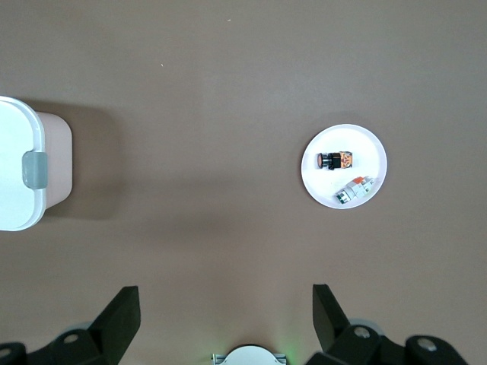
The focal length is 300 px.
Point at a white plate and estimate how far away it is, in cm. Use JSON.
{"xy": [323, 182], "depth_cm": 65.3}
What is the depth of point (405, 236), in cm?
67.7
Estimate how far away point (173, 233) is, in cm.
68.8
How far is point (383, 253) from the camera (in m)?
0.685
